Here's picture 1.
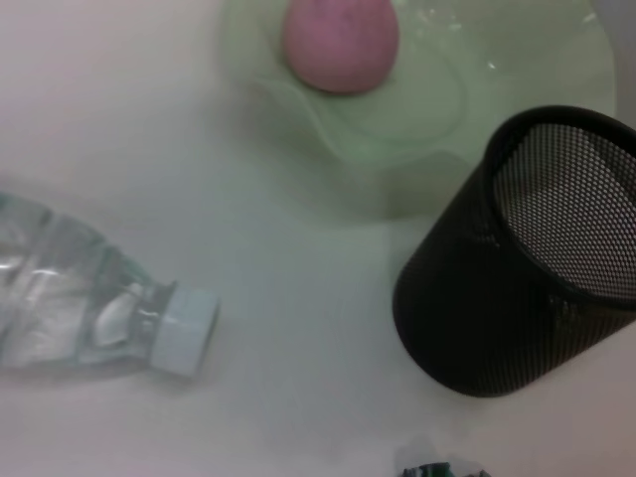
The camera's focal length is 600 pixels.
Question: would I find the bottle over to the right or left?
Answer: Left.

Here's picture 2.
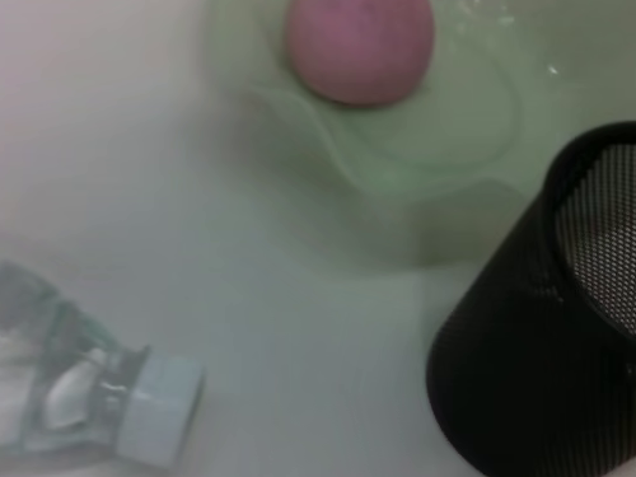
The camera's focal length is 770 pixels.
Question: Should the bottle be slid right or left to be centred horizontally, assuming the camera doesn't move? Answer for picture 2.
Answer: Right.

